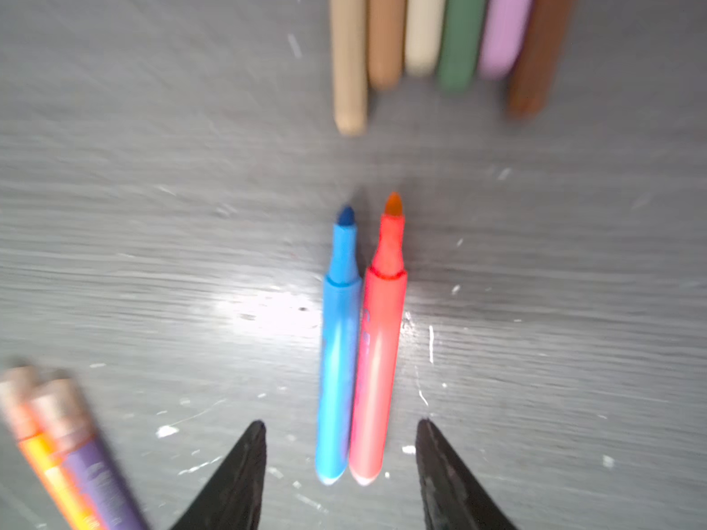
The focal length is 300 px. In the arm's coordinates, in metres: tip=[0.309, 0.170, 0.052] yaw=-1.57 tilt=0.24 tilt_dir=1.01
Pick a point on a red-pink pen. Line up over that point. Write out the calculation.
Red-pink pen: at (379, 350)
Spot straight below the gripper: (355, 375)
Gap right in the picture ≈ 0.009 m
Gap up in the picture ≈ 0.012 m
Picture right, in the arm's axes = (cos(yaw), sin(yaw)) = (cos(-1.57), sin(-1.57)) = (0.001, -1.000)
Picture up, in the arm's axes = (-sin(yaw), cos(yaw)) = (1.000, 0.001)
Move = gap right × picture right + gap up × picture up = 0.009 × (0.001, -1.000) + 0.012 × (1.000, 0.001) = (0.012, -0.009) m
Goal = tip + move = (0.309, 0.170) + (0.012, -0.009) = (0.321, 0.161) m
Length of the move = √(0.012² + (-0.009)²) = 0.015 m
Lined up already (within 0.02 m)? 0.015 < 0.02, so yes
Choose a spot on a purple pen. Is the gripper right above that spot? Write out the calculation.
Purple pen: at (57, 439)
Spot straight below the gripper: (355, 375)
Gap right in the picture ≈ -0.163 m
Gap up in the picture ≈ -0.062 m
Picture right, in the arm's axes = (cos(yaw), sin(yaw)) = (cos(-1.57), sin(-1.57)) = (0.001, -1.000)
Picture up, in the arm's axes = (-sin(yaw), cos(yaw)) = (1.000, 0.001)
Move = gap right × picture right + gap up × picture up = -0.163 × (0.001, -1.000) + (-0.062) × (1.000, 0.001) = (-0.062, 0.163) m
Goal = tip + move = (0.309, 0.170) + (-0.062, 0.163) = (0.247, 0.333) m
Length of the move = √((-0.062)² + 0.163²) = 0.174 m
Lined up (within 0.02 m)? 0.174 ≥ 0.02, so no
